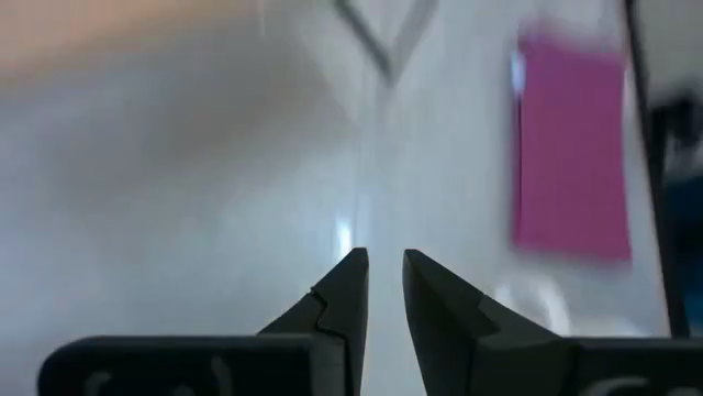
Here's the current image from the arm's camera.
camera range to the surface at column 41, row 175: 26.3 centimeters
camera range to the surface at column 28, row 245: 24.9 centimeters
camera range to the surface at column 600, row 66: 40.9 centimeters
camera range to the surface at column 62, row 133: 27.4 centimeters
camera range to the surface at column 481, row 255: 32.1 centimeters
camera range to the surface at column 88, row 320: 24.4 centimeters
